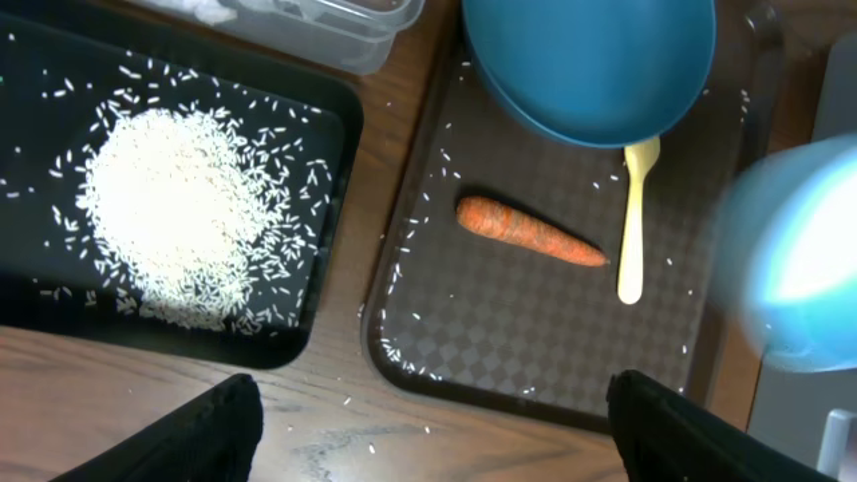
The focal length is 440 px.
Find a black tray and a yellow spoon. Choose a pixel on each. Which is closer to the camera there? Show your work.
Black tray: pixel (288, 127), depth ≈ 30.4 cm
Yellow spoon: pixel (635, 214), depth ≈ 36.0 cm
Comparison: 30.4 < 36.0
Closer: black tray
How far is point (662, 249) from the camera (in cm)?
36.9
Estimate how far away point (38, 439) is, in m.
0.269
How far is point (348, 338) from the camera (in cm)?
31.2
